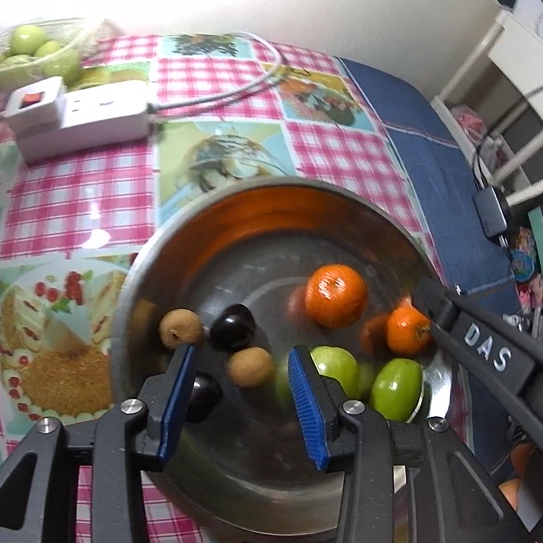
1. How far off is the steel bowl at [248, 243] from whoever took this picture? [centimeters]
19.3 cm
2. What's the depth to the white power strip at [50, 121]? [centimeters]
16.4 cm
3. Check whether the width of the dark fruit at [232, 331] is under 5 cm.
yes
